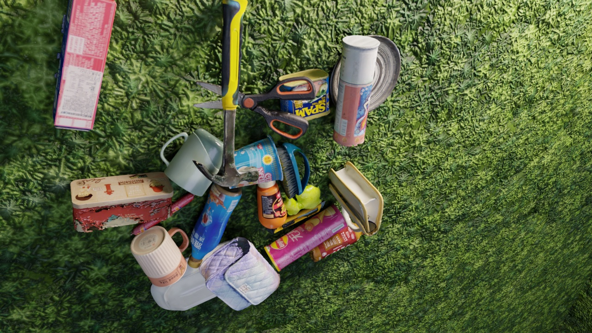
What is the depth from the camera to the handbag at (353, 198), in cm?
101.9
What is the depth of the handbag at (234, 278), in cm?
98.2
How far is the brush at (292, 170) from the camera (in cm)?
94.0
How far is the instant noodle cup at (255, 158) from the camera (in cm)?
86.3
